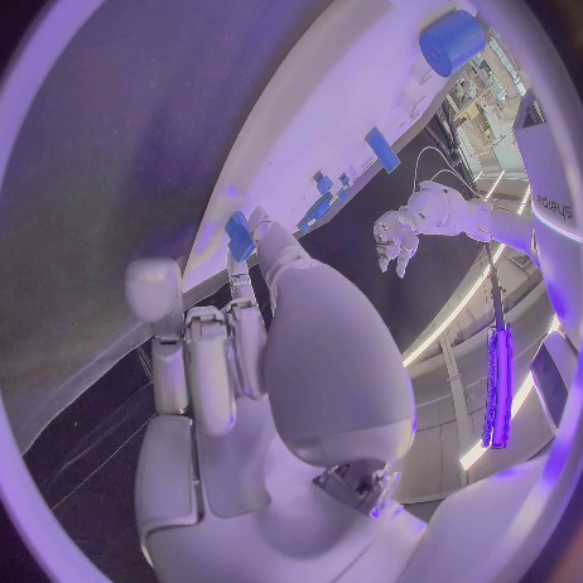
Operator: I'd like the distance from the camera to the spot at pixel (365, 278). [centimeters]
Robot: Roughly 114.7 cm.
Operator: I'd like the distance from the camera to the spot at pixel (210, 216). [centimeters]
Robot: Roughly 9.6 cm.
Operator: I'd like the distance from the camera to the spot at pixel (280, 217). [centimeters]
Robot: Roughly 20.0 cm.
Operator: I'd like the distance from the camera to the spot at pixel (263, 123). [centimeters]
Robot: Roughly 6.2 cm.
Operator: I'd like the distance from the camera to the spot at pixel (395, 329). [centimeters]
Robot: Roughly 119.2 cm.
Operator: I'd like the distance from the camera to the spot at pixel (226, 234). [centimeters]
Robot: Roughly 13.3 cm.
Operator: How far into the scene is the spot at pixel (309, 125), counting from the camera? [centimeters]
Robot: Roughly 6.7 cm.
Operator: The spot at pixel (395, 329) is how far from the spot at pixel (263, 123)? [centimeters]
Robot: Roughly 143.8 cm.
